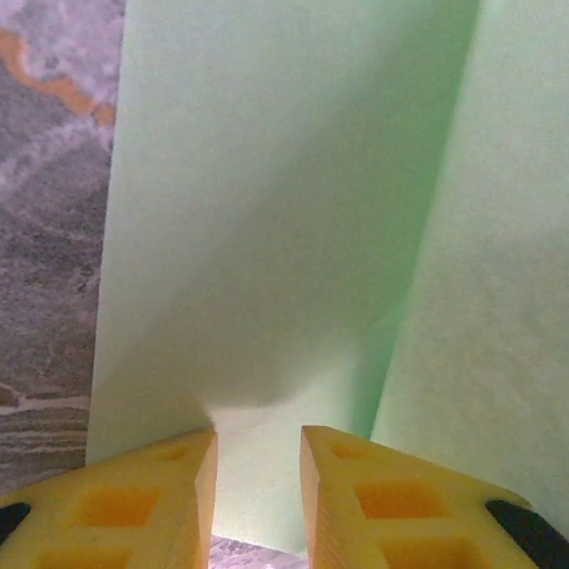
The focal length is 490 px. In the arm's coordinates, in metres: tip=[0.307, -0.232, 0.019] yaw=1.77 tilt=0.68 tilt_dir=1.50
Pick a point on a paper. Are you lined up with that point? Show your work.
Paper: pixel (286, 95)
Going straight down, the gripper lands at: (246, 446)
Offset right in the image: about 0.008 m
Offset up in the image: about 0.065 m
Image right, in the arm's axes = (cos(yaw), sin(yaw)) = (cos(1.77), sin(1.77)) = (-0.198, 0.980)
Image up, in the arm's axes = (-sin(yaw), cos(yaw)) = (-0.980, -0.198)
Move = offset right * image right + offset up * image up = 0.008 * (-0.198, 0.980) + 0.065 * (-0.980, -0.198) = (-0.065, -0.005) m
Target = tip + move = (0.307, -0.232) + (-0.065, -0.005) = (0.242, -0.237) m
Length of the move = sqrt((-0.065)^2 + (-0.005)^2) = 0.065 m
Lined up (within 0.02 m)? 0.065 >= 0.02, so no
